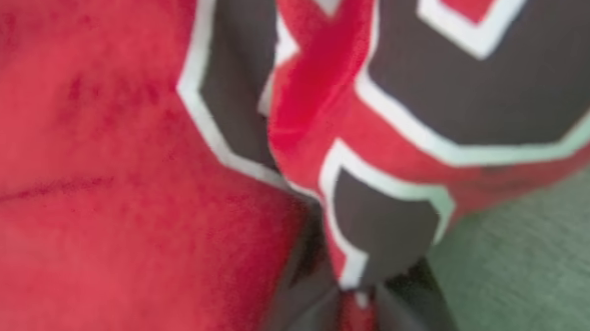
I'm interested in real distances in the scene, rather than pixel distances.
Q1. What is the direct line distance between point x=564, y=313 and point x=546, y=236?
A1. 1.4cm.

Q2. Not the pixel distance, the real one: how far is point x=448, y=261 from point x=453, y=291?
A2. 0.6cm.

Q3. depth of point x=555, y=200
A3. 7.5cm.

Q4. Is point x=448, y=261 out past 4.1cm from the camera? Yes or no?
A4. Yes.

Q5. Give me the depth of point x=546, y=236.
A5. 7.7cm.

Q6. Check whether the distance from the camera to point x=564, y=313 is below 18cm. Yes or no?
A6. Yes.

Q7. Depth reading at point x=453, y=291?
A7. 8.4cm.

